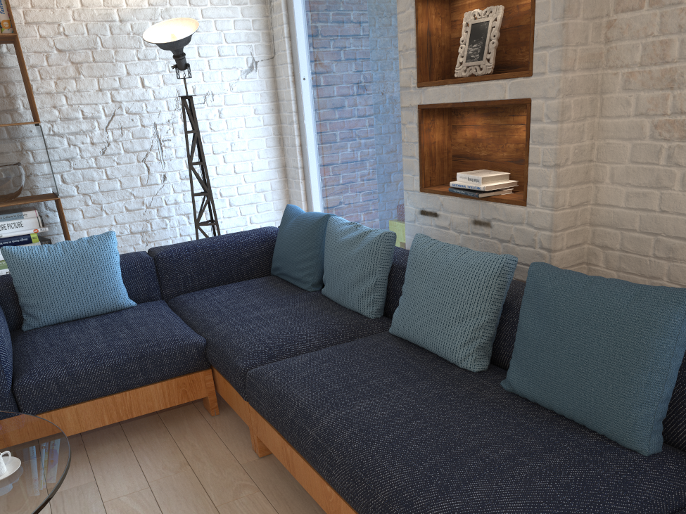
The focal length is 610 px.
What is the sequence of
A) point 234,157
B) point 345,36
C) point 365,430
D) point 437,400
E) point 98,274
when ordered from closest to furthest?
point 365,430, point 437,400, point 98,274, point 345,36, point 234,157

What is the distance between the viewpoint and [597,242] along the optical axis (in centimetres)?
231

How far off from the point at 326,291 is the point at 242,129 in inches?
75.4

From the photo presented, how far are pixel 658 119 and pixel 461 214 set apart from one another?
857mm

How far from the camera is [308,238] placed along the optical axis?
127 inches

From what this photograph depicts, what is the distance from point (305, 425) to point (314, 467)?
0.46ft

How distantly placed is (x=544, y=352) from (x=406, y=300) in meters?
0.71

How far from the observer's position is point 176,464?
240 cm

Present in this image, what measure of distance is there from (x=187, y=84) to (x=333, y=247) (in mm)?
1965

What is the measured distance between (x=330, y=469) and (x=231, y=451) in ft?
3.02

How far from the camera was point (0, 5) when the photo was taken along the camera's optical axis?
3469 mm

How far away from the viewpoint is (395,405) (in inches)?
73.1

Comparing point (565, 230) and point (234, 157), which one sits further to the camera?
point (234, 157)

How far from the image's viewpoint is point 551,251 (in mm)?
2282

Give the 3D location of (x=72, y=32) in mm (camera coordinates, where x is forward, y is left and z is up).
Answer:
(3935, 1597, 1299)

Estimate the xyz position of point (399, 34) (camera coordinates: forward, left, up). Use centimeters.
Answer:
(290, -25, 95)

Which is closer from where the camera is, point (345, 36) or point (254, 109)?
point (345, 36)

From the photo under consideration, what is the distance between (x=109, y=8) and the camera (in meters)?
4.02

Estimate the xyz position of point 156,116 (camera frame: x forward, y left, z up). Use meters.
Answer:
(4.23, 1.21, 0.89)

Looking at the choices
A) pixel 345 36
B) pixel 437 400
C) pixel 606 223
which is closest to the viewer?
pixel 437 400

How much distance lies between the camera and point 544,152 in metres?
2.25

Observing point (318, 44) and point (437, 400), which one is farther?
point (318, 44)

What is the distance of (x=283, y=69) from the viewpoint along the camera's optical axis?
444 centimetres
